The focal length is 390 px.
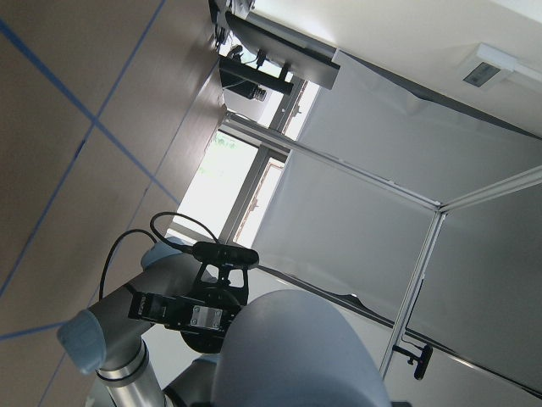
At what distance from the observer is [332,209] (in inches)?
108.02

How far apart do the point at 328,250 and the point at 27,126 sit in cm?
232.7

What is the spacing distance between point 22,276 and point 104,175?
0.239 meters

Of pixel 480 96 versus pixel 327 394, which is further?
pixel 480 96

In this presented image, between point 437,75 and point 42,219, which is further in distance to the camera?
point 437,75

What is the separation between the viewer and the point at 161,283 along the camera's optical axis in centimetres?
61.5

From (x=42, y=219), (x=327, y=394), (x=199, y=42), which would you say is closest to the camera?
(x=327, y=394)

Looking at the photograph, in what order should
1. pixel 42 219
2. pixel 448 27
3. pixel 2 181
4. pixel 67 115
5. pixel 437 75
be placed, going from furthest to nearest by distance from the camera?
pixel 437 75 → pixel 448 27 → pixel 42 219 → pixel 67 115 → pixel 2 181

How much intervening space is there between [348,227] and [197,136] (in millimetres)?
1679

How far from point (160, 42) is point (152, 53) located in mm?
31

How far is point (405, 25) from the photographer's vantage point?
7.704 ft

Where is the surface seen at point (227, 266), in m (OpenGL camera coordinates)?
(-0.061, -0.086, -0.548)

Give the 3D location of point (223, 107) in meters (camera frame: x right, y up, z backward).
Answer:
(-0.175, 0.357, -1.434)

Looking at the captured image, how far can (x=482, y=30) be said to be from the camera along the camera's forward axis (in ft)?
6.928

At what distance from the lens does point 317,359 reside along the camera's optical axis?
0.447 feet

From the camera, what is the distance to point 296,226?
271.4cm

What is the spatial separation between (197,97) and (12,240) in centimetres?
67.1

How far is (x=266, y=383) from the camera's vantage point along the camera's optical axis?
5.07 inches

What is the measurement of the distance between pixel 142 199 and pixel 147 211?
0.276 feet

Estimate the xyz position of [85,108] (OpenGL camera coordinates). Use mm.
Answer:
(-300, 157, -634)

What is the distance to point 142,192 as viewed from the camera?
1.033 m

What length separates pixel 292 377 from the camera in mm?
128

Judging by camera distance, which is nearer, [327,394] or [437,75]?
[327,394]
